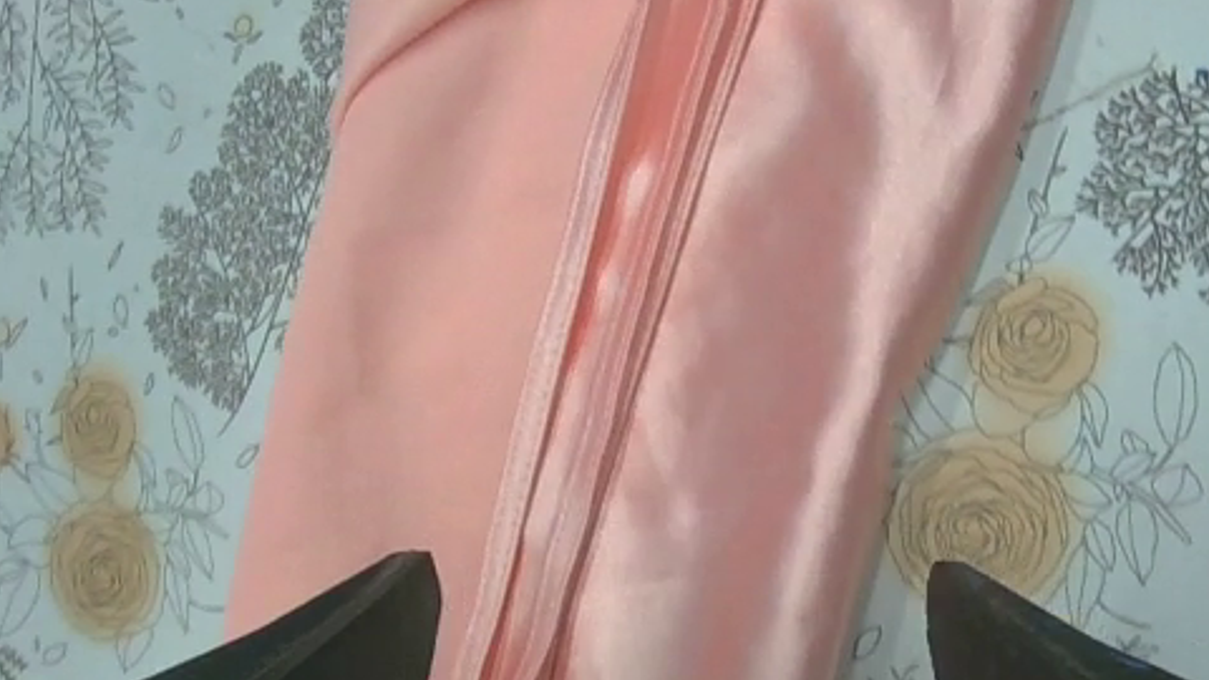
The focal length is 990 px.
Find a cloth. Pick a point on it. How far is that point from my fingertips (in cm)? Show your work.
Where the fingertips would meet: at (678, 582), depth ≈ 14.9 cm
Cloth: at (648, 170), depth ≈ 22.4 cm
Forward = object depth - fingertip depth = 22.4 - 14.9 = 7.5 cm
Right of the fingertips ≈ -0.8 cm
Down from the fingertips ≈ -8.4 cm
Distance = √(forward² + right² + down²) = √(7.5² + (-0.8)² + (-8.4)²) = 11.3 cm
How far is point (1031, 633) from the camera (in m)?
0.110
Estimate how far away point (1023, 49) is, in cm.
20.2
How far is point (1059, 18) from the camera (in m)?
0.207
